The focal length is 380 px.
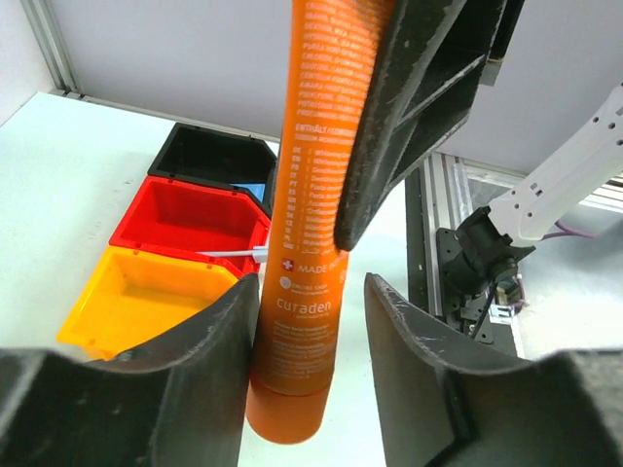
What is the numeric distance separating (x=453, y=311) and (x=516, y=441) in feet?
1.787

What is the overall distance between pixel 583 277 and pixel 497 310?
0.208m

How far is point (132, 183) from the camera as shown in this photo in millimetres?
605

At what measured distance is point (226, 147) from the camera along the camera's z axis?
1.997ft

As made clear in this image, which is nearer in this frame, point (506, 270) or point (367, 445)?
point (367, 445)

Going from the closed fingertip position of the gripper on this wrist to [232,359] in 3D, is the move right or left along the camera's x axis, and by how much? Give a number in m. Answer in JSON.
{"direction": "left", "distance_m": 0.021}

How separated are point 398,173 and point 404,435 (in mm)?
80

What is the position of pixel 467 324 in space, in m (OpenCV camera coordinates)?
(0.221, 0.127, 0.547)

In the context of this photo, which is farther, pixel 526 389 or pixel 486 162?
pixel 486 162

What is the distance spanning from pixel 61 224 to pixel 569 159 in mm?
650

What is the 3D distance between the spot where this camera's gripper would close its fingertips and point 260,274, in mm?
392

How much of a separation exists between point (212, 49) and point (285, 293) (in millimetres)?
684

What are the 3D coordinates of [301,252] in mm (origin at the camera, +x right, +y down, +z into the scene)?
(-4, 5, 109)

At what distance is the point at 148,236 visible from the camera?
0.538 metres

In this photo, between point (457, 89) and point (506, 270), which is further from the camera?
point (506, 270)

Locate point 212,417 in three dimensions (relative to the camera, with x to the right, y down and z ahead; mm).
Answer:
(-26, 47, 97)

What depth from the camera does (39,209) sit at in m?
0.543

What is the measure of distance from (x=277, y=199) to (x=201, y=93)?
72.2 cm

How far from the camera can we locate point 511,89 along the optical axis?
0.661 m

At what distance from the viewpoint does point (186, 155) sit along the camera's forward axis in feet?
2.046

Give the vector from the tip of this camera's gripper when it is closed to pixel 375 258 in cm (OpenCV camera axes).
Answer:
(9.8, 1.7, 45.5)

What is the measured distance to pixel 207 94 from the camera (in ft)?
2.447

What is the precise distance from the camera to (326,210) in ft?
0.349

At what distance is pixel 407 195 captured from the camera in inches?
28.12

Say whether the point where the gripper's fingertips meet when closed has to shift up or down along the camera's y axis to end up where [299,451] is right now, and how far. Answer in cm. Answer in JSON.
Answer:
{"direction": "down", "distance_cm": 22.2}

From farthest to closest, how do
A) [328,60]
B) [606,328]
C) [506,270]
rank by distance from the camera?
[606,328], [506,270], [328,60]

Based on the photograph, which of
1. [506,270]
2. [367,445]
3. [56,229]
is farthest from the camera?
[56,229]
